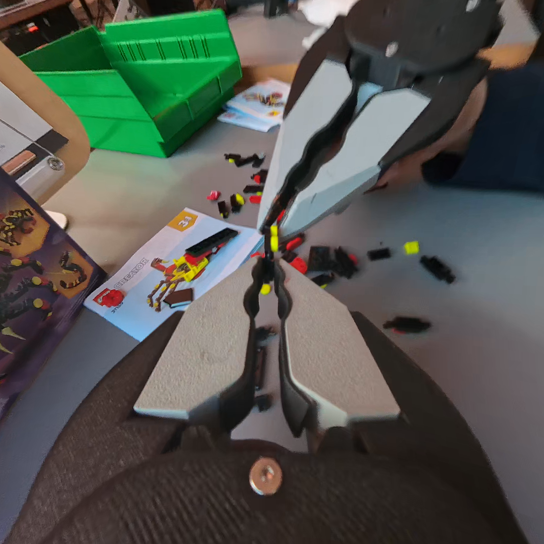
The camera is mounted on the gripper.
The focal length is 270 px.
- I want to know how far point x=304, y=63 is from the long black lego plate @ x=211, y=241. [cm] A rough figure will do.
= 14
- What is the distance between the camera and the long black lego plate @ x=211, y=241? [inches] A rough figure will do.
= 10
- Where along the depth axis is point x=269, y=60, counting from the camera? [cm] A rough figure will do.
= 48
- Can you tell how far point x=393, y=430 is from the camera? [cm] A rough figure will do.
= 6
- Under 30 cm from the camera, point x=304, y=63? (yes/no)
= yes
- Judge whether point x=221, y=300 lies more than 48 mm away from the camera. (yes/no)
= yes
